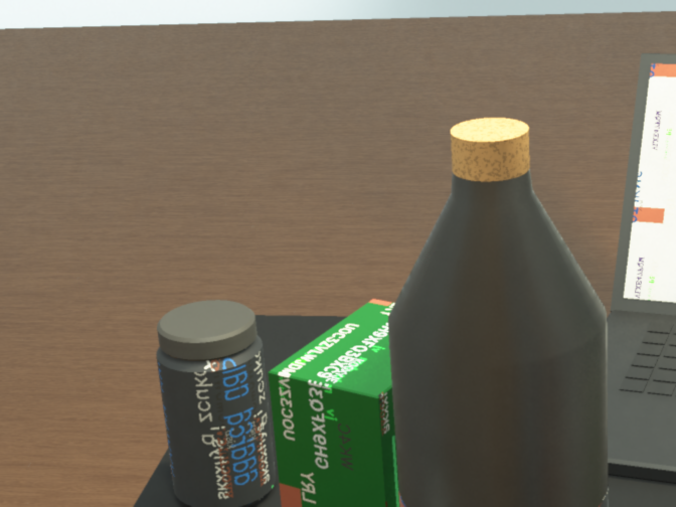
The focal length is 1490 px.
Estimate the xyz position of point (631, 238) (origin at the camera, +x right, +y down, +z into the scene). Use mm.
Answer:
(223, -11, 1132)

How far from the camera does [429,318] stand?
576 millimetres

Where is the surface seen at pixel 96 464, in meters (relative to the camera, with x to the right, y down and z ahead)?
(-0.391, 0.340, 2.414)

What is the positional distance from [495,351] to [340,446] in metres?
0.171

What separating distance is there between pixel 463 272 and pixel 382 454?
16.1 cm

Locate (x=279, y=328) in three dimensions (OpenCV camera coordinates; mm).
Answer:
(-46, 59, 1168)

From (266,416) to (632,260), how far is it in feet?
1.162

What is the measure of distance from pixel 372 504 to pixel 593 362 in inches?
6.95

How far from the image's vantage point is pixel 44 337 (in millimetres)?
2893

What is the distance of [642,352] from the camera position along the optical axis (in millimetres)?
1053

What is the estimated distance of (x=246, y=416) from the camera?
2.945 feet

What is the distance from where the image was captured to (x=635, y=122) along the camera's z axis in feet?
3.773

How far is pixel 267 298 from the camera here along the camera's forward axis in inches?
117.76

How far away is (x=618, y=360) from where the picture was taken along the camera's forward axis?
1046 mm

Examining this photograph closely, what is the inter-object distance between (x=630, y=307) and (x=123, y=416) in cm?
157.3

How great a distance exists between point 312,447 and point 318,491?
24 mm

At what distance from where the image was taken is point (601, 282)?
9.655 ft

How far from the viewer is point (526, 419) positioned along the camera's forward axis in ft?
1.875
